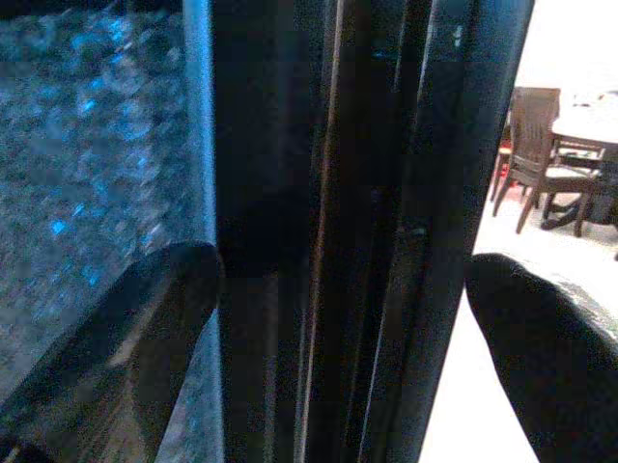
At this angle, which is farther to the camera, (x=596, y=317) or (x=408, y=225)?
(x=408, y=225)

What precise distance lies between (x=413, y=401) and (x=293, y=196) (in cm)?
9.1

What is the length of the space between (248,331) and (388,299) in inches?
1.72

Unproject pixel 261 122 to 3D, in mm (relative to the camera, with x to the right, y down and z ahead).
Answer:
(-11, -24, 90)

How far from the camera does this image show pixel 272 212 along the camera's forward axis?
0.326 ft

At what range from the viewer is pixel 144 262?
0.264 ft

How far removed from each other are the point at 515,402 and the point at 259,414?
84 mm

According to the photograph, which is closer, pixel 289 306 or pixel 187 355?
pixel 187 355

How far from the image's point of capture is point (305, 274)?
108 millimetres

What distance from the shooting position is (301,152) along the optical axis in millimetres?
94

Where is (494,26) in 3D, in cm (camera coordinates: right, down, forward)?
(4.1, -4.4, 8.5)

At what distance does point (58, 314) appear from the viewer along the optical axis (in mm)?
122

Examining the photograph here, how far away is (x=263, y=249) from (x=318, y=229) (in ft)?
0.052

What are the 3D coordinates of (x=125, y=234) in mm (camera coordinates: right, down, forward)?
(-50, 2, 107)

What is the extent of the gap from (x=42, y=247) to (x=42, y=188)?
18 mm

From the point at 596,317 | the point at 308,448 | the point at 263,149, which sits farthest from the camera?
the point at 308,448

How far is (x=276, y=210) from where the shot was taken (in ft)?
0.325

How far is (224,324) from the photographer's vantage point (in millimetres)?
113

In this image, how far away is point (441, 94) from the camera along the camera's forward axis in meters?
0.092

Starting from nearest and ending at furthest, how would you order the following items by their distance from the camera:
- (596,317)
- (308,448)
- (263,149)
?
(596,317) < (263,149) < (308,448)

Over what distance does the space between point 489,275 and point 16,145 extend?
0.124 metres

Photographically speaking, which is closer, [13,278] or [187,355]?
[187,355]

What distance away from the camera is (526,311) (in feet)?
0.260
